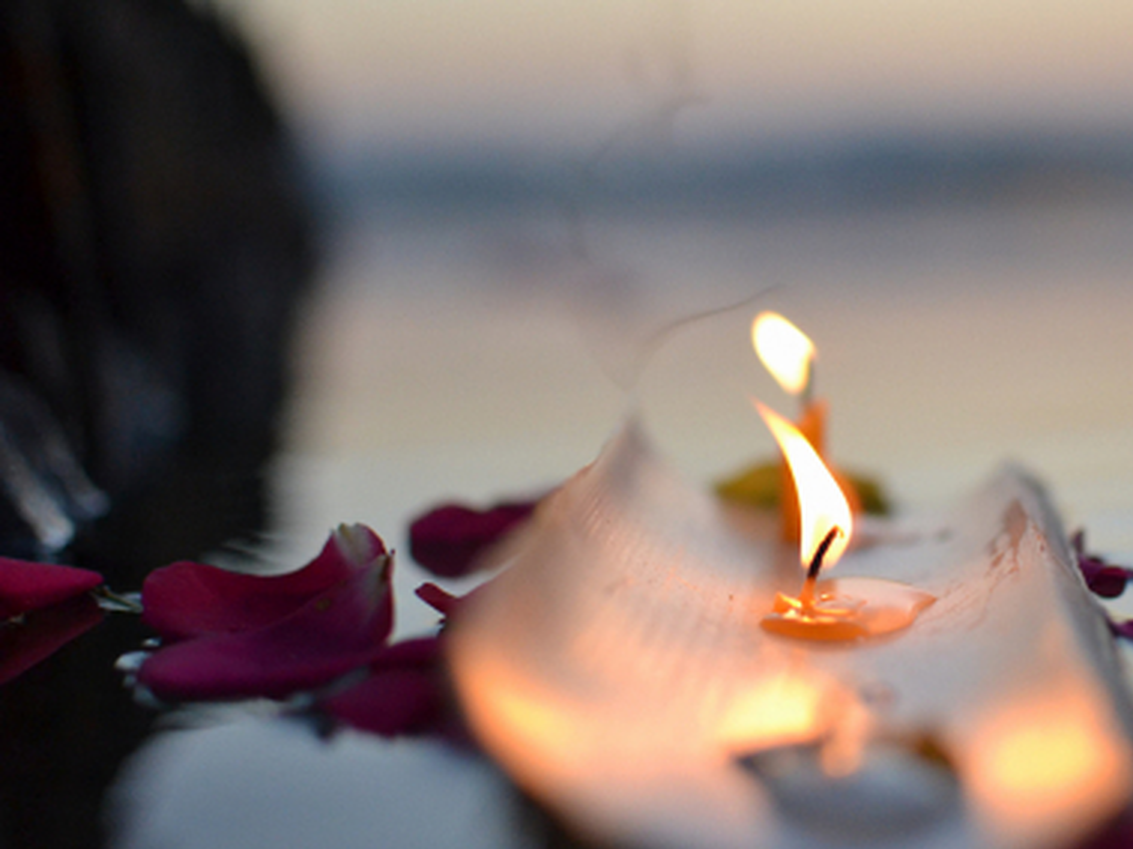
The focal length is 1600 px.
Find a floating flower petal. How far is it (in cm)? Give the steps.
Location: (288, 638)
Endpoints: (150, 689), (390, 587)
Span in pixels = √((390 - 150)² + (689 - 587)²) = 261 px
Actual span ≈ 3.8 cm
Distance from the camera = focal length × actual span / span in pixels = 1600 × 3.8 / 261 = 23.3 cm
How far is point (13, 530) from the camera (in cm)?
32.2
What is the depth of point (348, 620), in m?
0.24
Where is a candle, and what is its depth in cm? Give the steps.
Location: (826, 551)
Endpoints: (760, 405), (859, 638)
Span in pixels = √((859 - 760)² + (638 - 405)²) = 253 px
Actual span ≈ 3.7 cm
Distance from the camera = focal length × actual span / span in pixels = 1600 × 3.7 / 253 = 23.4 cm
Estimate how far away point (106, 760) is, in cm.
21.0
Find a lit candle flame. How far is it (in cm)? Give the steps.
Location: (811, 494)
Endpoints: (760, 405), (835, 563)
Span in pixels = √((835 - 760)² + (563 - 405)²) = 175 px
Actual span ≈ 2.6 cm
Distance from the camera = focal length × actual span / span in pixels = 1600 × 2.6 / 175 = 23.8 cm
